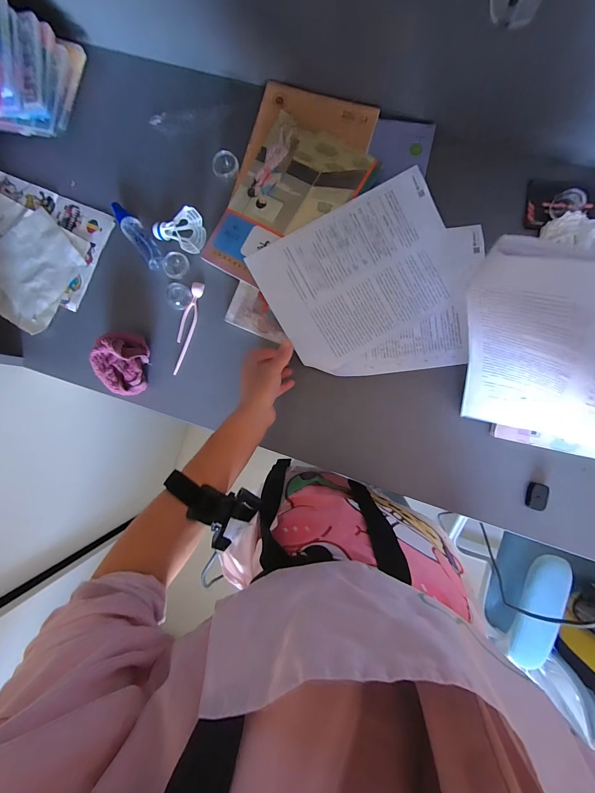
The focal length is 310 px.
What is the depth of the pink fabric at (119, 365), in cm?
49.5
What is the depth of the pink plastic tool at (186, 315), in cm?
51.9
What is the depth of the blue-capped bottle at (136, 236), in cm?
52.1
